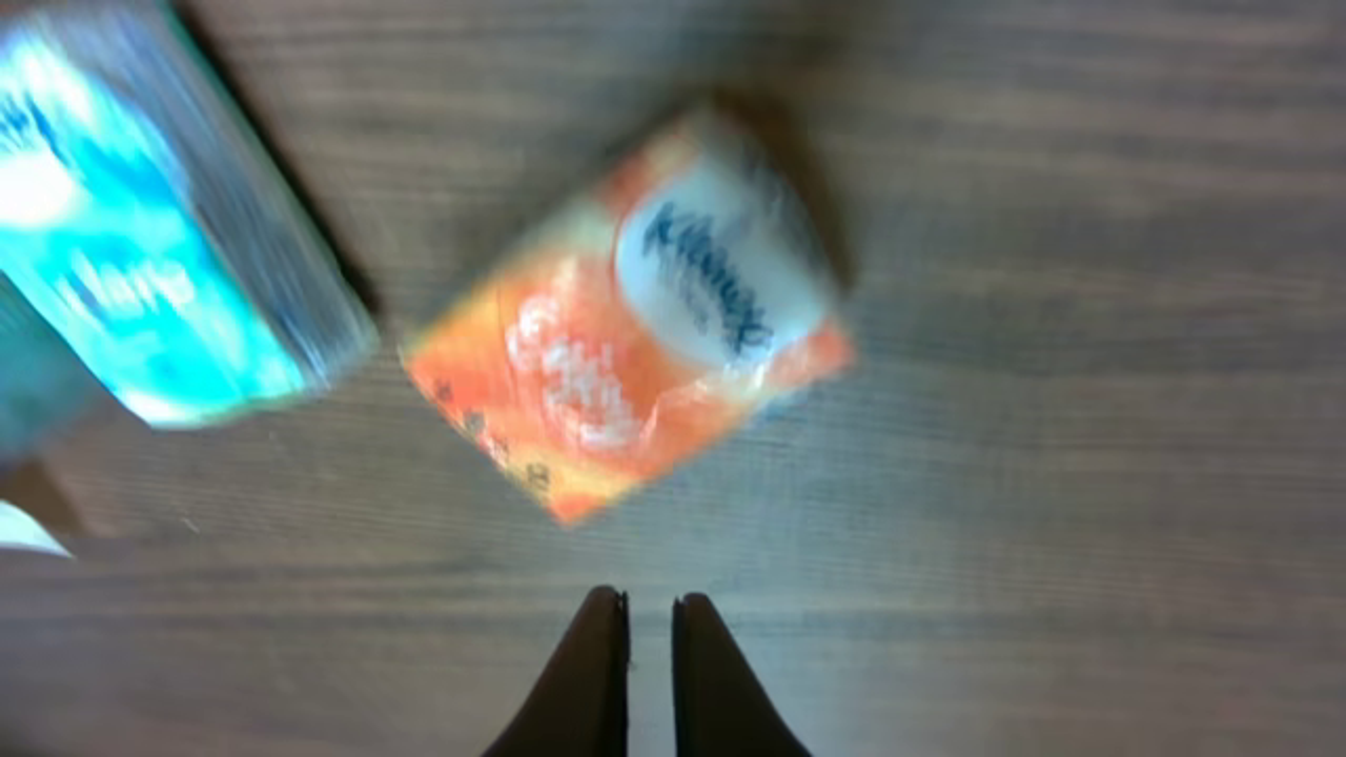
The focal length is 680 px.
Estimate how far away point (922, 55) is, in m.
0.11
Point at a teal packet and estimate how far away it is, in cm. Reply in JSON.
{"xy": [165, 253], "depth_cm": 12.1}
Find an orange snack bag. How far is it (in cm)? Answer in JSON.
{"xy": [646, 324], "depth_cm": 11.7}
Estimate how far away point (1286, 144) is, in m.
0.11
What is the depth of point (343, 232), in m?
0.15
